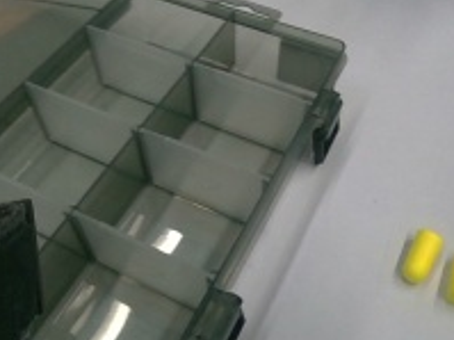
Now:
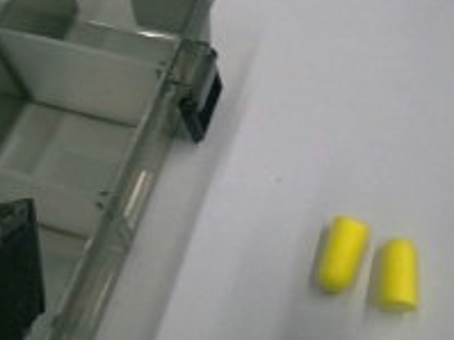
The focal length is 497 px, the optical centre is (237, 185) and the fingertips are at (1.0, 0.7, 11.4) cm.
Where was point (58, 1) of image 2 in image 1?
[224, 55]
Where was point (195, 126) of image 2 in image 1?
[319, 151]
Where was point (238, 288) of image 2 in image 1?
[340, 270]
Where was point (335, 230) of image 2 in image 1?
[417, 238]
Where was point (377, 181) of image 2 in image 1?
[451, 211]
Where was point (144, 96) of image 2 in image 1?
[289, 124]
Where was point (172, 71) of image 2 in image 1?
[314, 108]
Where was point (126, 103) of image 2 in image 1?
[271, 128]
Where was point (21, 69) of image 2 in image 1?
[200, 95]
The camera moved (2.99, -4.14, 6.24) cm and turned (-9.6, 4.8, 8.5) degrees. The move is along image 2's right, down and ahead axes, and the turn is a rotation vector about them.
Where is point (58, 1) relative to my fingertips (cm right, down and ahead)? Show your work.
Same point in image 1: (224, 55)
Lens distortion: small
Corrected for the turn = (224, 55) rotated by (9.6, -4.8, -8.5) degrees = (153, -33)
Shift in x = 153 - 58 = 95 px
Pixels from centre = 153 - 237 = -84 px
Depth = (focal length * move right - pixels from centre * move ahead) / shift = (497 * 2.99 - (-84) * 6.24) / 95 = (1486.03 - (-524.16)) / 95 = 2010.19 / 95 = 21.2 cm
Right of the camera = (x - centre x) * depth / focal length = (58 - 237) * 21.2 / 497 = -7.6 cm
Down from the camera = (y - centre y) * depth / focal length = (1 - 185) * 21.2 / 497 = -7.8 cm
From the fingertips = (right, down, depth) - fingertips = (-7.6, -7.8, 21.2) - (1.0, 0.7, 11.4) = (-8.6, -8.5, 9.8) cm
Would the fingertips close on that exact spot? no
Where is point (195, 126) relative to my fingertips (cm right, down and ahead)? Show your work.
Same point in image 1: (319, 151)
Lens distortion: small
Corrected for the turn = (319, 151) rotated by (9.6, -4.8, -8.5) degrees = (266, 58)
Shift in x = 266 - 195 = 71 px
Pixels from centre = 266 - 237 = 29 px
Depth = (focal length * move right - pixels from centre * move ahead) / shift = (497 * 2.99 - 29 * 6.24) / 71 = (1486.03 - 180.96) / 71 = 1305.07 / 71 = 18.4 cm
Right of the camera = (x - centre x) * depth / focal length = (195 - 237) * 18.4 / 497 = -1.6 cm
Down from the camera = (y - centre y) * depth / focal length = (126 - 185) * 18.4 / 497 = -2.2 cm
From the fingertips = (right, down, depth) - fingertips = (-1.6, -2.2, 18.4) - (1.0, 0.7, 11.4) = (-2.6, -2.9, 7.0) cm
Would the fingertips close on that exact spot? no
